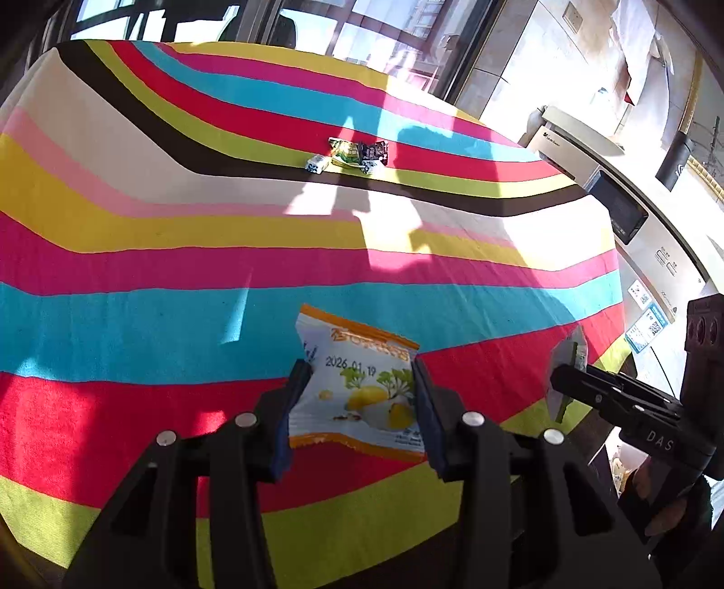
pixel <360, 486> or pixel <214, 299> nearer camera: pixel <360, 486>
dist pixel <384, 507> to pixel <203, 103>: 45.4 cm
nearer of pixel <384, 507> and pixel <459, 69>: pixel <384, 507>
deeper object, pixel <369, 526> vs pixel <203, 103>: pixel <203, 103>
